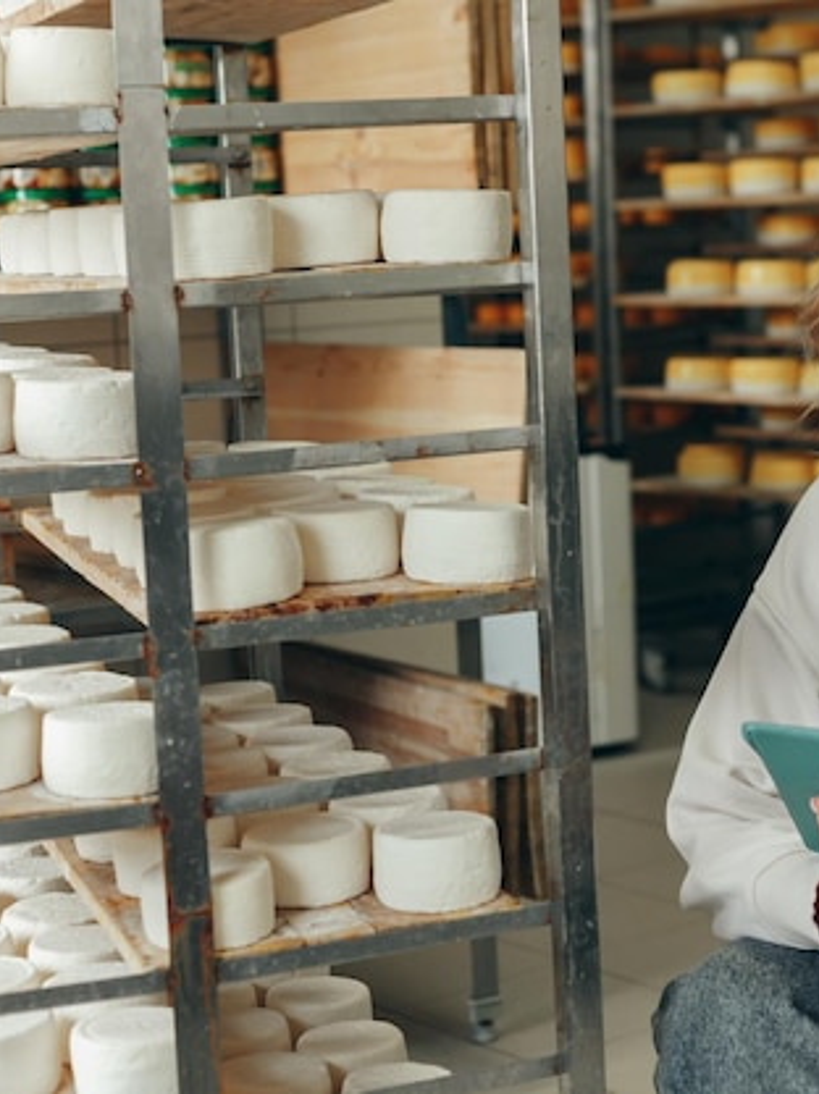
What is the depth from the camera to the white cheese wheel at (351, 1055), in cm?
287.9
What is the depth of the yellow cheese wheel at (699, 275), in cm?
689.5
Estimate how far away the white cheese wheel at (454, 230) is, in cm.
248.0
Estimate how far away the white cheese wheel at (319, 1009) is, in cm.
305.5
